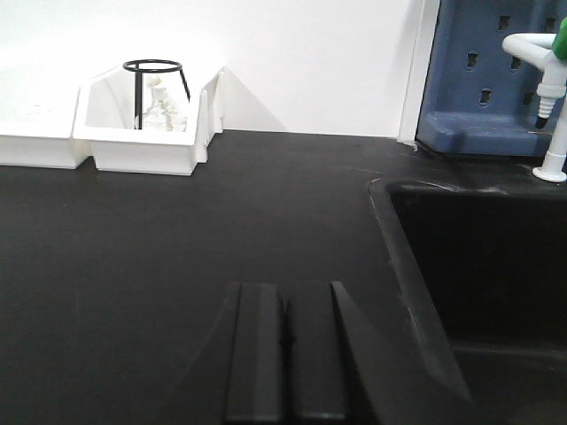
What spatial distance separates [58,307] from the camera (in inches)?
14.15

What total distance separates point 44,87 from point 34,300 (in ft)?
1.651

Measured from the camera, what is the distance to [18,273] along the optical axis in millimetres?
397

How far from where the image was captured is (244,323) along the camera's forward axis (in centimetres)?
9.5

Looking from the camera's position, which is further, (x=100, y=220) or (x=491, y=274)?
(x=491, y=274)

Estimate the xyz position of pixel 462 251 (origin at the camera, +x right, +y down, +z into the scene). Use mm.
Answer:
(257, 78, 634)

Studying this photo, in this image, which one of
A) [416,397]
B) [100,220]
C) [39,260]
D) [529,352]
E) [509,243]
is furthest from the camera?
[529,352]

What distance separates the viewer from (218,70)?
2.338 feet

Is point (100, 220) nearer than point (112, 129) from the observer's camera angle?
Yes

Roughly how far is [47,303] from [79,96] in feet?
1.021

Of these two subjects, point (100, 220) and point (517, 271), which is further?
point (517, 271)

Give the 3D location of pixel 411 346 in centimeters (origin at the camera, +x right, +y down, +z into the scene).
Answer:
(9.9, 11.4, 33.9)

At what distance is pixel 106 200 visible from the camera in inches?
20.78

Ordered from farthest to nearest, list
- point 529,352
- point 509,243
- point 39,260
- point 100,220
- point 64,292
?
1. point 529,352
2. point 509,243
3. point 100,220
4. point 39,260
5. point 64,292

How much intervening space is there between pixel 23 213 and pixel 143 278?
196 mm

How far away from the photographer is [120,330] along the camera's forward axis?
13.37 inches

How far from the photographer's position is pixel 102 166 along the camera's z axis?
1.974ft

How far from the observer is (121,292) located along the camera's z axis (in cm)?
38.0

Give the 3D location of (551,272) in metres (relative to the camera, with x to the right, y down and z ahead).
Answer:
(0.388, 0.107, 0.638)

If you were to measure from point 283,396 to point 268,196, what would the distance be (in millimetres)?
486

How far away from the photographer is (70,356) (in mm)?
315

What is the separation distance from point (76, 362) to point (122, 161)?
1.101ft

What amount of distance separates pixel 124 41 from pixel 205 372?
76.1 centimetres
